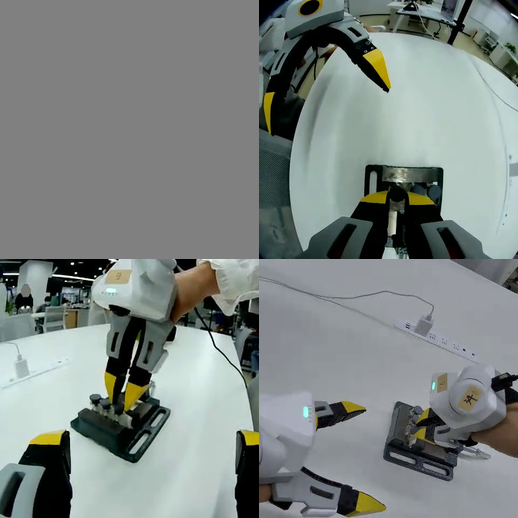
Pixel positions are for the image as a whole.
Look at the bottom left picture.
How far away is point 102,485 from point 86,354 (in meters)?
0.550

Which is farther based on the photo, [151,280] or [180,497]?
[180,497]

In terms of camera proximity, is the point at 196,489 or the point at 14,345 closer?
the point at 196,489

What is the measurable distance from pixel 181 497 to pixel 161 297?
0.232 m

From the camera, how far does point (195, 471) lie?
203mm

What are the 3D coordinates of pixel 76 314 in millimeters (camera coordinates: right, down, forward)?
(-1619, -2067, 4209)

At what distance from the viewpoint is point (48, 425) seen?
0.274m

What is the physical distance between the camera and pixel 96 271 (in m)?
4.737

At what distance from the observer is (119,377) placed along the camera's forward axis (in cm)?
21.9

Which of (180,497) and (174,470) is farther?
(174,470)

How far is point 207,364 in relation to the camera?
2.069 ft

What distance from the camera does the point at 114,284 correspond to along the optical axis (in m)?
0.116

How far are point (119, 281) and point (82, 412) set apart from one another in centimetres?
20.0

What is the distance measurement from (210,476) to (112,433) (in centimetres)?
15.4

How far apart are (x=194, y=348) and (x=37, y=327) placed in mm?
3149

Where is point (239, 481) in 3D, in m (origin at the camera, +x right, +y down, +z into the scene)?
(0.061, 0.059, 0.069)

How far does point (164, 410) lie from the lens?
330 mm

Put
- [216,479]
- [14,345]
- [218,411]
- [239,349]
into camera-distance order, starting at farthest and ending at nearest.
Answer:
[239,349], [14,345], [218,411], [216,479]

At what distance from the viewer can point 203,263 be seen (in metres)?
0.155

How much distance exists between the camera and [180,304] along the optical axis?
166mm

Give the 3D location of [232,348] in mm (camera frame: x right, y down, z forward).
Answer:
(696, -256, 909)

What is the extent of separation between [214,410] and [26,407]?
421mm

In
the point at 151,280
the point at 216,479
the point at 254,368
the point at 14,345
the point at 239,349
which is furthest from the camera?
the point at 239,349
